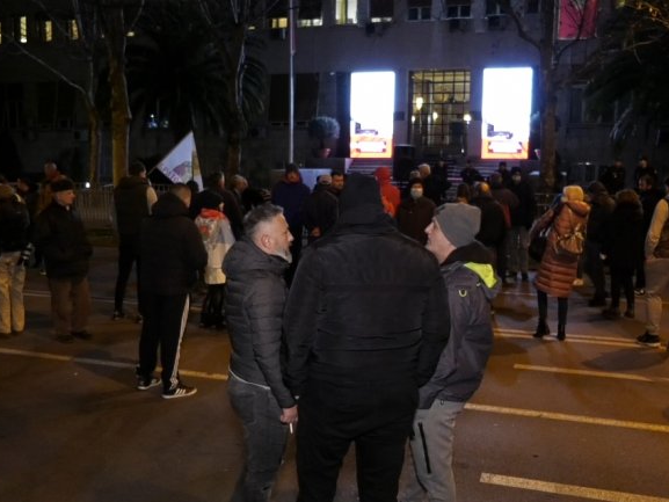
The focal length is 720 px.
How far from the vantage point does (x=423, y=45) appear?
30.8m

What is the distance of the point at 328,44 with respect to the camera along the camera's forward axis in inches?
1262

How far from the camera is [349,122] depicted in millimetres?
31837

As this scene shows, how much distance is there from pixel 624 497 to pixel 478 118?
26.8 m

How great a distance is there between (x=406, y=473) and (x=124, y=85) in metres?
16.9

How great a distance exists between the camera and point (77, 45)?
109 feet

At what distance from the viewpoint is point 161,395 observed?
634cm

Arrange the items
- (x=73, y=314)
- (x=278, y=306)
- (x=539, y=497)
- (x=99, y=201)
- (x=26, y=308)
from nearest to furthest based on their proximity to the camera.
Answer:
1. (x=278, y=306)
2. (x=539, y=497)
3. (x=73, y=314)
4. (x=26, y=308)
5. (x=99, y=201)

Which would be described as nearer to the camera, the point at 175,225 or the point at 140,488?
the point at 140,488

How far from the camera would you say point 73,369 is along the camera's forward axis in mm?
7212

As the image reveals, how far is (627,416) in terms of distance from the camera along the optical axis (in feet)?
19.3

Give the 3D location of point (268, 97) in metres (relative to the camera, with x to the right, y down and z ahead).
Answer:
(-3.05, -7.07, 33.34)

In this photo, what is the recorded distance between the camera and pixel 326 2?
32052mm

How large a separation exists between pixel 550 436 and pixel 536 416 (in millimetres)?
425

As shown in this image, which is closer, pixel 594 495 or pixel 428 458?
pixel 428 458

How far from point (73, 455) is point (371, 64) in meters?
28.3

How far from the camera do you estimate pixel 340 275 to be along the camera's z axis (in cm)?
295

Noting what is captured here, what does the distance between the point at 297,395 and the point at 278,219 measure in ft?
3.54

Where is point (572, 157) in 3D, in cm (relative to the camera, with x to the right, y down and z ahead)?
(965, -381, 2899)

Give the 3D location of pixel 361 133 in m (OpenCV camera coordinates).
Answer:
(1.17, -5.11, 31.39)

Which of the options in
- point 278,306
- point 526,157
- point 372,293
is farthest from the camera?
point 526,157

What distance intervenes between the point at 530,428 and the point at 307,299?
10.9ft

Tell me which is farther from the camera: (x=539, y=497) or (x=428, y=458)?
(x=539, y=497)
